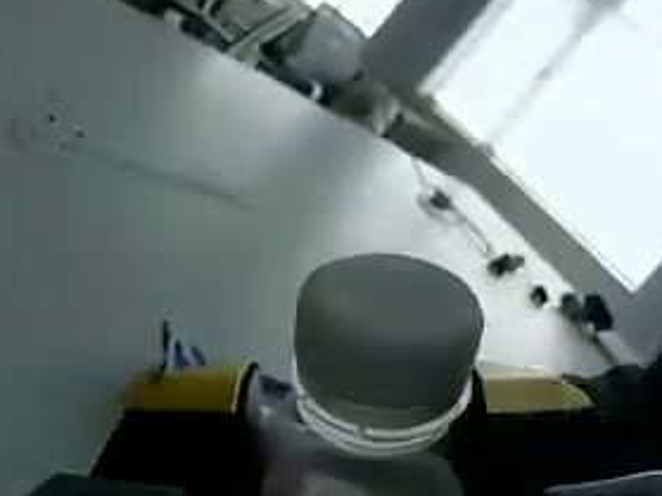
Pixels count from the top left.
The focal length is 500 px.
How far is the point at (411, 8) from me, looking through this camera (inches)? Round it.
124 inches

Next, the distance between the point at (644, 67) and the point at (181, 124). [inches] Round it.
97 inches

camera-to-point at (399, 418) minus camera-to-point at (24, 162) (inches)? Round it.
-11 inches

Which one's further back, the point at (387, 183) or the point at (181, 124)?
the point at (387, 183)

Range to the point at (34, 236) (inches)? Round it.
13 inches

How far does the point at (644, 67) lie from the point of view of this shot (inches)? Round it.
84 inches

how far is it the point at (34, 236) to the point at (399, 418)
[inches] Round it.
13 inches

